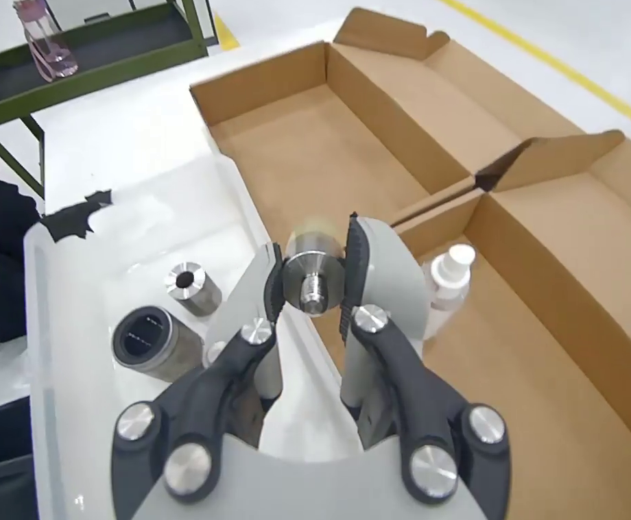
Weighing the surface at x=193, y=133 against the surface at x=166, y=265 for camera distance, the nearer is the surface at x=166, y=265.
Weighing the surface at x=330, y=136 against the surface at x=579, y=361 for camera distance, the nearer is the surface at x=579, y=361.
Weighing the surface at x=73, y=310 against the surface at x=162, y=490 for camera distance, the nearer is the surface at x=162, y=490.
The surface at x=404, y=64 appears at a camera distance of 49.2 cm.
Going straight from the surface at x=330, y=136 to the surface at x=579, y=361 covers 38.0 cm.
